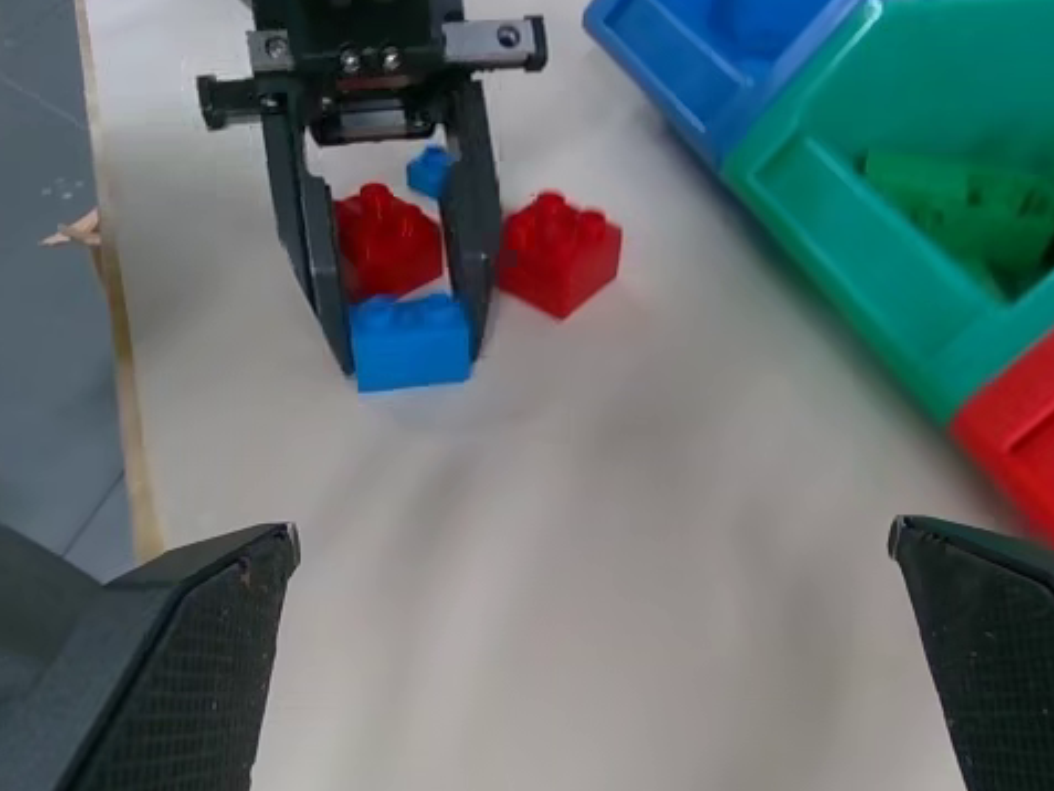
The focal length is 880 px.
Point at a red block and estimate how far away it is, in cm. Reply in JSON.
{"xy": [562, 248], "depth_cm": 25.3}
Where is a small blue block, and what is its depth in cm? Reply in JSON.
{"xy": [416, 341], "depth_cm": 23.1}
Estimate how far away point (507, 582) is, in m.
0.203
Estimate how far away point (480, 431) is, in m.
0.233
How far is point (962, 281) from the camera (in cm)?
21.3
